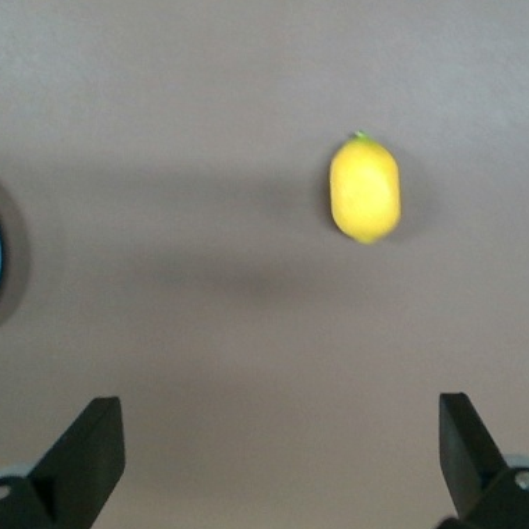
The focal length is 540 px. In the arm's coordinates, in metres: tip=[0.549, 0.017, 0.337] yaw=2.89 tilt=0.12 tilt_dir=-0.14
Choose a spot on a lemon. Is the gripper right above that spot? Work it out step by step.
Lemon: pixel (365, 190)
Spot straight below the gripper: (344, 231)
Offset right in the picture: about 0.018 m
Offset up in the picture: about 0.037 m
Picture right, in the arm's axes = (cos(yaw), sin(yaw)) = (cos(2.89), sin(2.89)) = (-0.969, 0.249)
Picture up, in the arm's axes = (-sin(yaw), cos(yaw)) = (-0.249, -0.969)
Move = offset right * picture right + offset up * picture up = 0.018 * (-0.969, 0.249) + 0.037 * (-0.249, -0.969) = (-0.027, -0.031) m
New position = tip + move = (0.549, 0.017) + (-0.027, -0.031) = (0.522, -0.014) m
Length of the move = sqrt((-0.027)^2 + (-0.031)^2) = 0.041 m
Lined up (within 0.02 m)? 0.041 >= 0.02, so no
